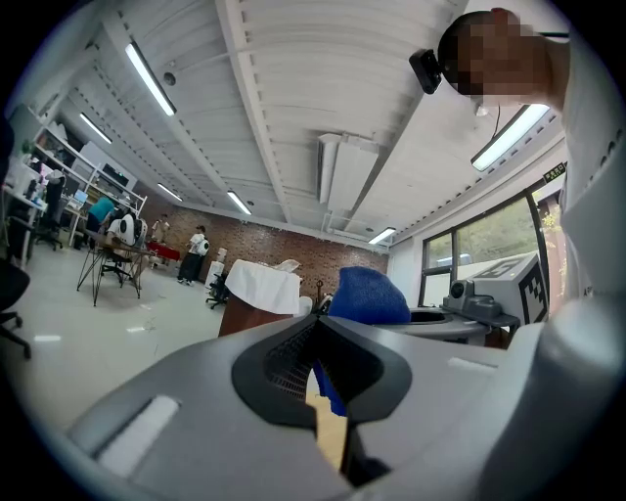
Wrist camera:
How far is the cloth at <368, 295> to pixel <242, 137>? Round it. Straight line: 2.9 metres.
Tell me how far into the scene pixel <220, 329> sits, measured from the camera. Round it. Pixel <220, 329> sits about 0.7 metres away.
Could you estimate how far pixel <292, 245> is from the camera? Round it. About 4.5 metres.
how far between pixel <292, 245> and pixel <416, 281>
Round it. roughly 3.5 metres
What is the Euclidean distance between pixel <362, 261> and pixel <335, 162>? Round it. Straight line: 3.3 metres.
